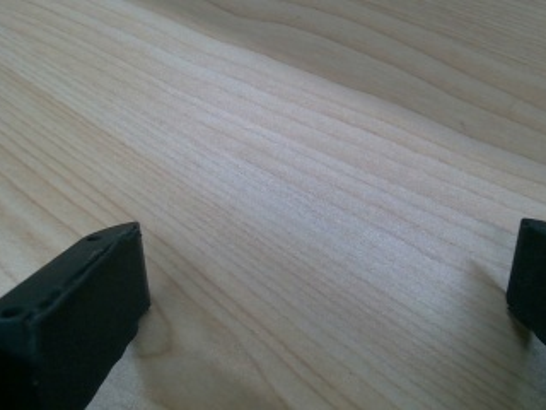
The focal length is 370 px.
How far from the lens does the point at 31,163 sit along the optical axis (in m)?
0.120

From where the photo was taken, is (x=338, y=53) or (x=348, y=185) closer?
(x=348, y=185)

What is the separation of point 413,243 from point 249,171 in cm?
5.2

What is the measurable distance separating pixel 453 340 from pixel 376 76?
0.295ft

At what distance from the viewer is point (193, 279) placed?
10.0 cm

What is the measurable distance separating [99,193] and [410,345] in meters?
0.096

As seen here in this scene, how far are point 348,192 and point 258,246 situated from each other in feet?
0.103

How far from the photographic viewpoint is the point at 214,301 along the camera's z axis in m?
0.097

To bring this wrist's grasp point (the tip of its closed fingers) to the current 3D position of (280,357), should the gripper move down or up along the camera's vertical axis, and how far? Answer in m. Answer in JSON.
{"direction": "down", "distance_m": 0.031}

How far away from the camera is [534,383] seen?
0.084 metres

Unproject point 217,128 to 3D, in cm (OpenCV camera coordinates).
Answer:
(-1.8, -2.5, 12.2)

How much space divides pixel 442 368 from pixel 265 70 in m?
0.108

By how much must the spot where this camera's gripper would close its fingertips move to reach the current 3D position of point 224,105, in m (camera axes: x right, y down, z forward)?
(-0.032, -0.040, 0.015)

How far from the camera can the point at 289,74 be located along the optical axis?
0.132 metres

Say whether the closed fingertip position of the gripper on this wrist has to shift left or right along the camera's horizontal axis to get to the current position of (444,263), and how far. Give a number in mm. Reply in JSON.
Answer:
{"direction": "right", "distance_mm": 31}

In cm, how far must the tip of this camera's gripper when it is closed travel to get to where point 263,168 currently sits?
2.6

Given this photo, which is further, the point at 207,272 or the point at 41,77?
the point at 41,77

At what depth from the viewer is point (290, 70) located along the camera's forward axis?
0.436 ft

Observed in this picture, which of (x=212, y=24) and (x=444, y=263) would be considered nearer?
(x=444, y=263)

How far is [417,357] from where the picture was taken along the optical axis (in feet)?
0.288

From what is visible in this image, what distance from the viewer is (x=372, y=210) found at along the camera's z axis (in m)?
0.106

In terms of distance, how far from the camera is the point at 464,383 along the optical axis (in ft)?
0.278

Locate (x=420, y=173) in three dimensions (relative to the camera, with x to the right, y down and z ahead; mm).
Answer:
(45, -10, 111)

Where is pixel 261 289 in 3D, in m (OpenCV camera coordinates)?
(-0.003, 0.022, 0.098)

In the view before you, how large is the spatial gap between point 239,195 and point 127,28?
89 millimetres
